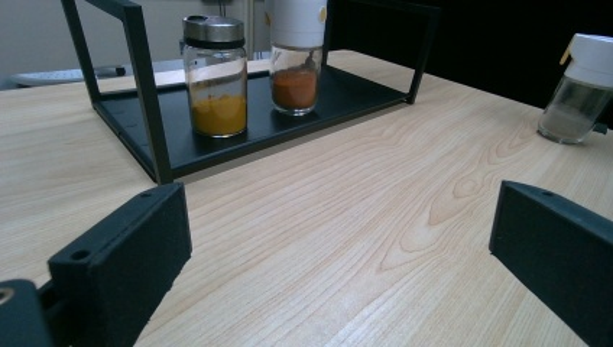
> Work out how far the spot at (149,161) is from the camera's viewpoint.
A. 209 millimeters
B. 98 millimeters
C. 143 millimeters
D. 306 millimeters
D
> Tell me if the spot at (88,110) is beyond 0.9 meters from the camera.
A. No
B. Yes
A
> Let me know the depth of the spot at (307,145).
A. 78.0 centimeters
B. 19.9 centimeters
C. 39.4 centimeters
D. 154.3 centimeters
C
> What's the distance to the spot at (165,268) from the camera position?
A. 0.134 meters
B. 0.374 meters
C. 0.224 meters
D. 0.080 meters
D
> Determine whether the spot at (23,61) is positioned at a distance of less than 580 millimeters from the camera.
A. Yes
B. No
B
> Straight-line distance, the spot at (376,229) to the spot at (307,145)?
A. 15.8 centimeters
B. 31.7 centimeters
A
